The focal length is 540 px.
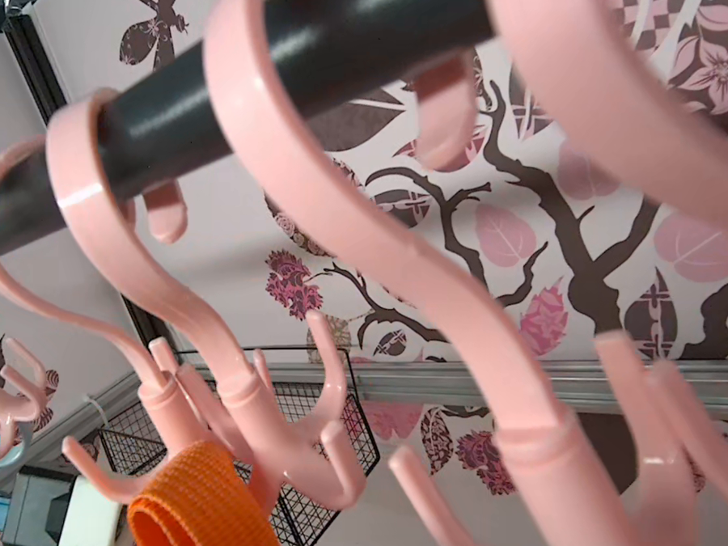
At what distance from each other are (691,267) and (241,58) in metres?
0.450

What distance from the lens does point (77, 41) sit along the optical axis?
2.205 ft

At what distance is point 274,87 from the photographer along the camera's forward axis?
0.242 feet

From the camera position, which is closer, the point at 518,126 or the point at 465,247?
the point at 518,126

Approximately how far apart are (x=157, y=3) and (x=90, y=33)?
13.7 cm

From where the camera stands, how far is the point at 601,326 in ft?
1.623

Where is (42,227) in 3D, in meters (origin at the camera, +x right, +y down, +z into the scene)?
(-0.077, -0.010, 0.120)

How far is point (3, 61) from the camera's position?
0.690m

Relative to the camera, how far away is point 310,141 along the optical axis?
7.8 centimetres

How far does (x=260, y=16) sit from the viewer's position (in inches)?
2.96

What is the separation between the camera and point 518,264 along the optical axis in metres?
0.504

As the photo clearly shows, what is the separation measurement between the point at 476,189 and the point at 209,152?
0.417 metres

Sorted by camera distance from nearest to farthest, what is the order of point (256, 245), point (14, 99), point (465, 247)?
point (465, 247), point (256, 245), point (14, 99)

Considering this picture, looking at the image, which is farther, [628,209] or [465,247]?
[465,247]

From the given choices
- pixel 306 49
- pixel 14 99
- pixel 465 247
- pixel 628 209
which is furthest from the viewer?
pixel 14 99

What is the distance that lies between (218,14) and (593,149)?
0.053 metres

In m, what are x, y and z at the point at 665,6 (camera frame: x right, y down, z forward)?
(0.181, -0.153, 0.387)

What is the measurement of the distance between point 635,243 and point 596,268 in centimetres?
3.3

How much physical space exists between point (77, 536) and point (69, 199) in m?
0.173

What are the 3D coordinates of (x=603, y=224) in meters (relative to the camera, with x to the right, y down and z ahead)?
(0.178, -0.033, 0.460)

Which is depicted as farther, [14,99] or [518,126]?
[14,99]

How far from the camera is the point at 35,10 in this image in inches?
27.18

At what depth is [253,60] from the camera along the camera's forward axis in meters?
0.073
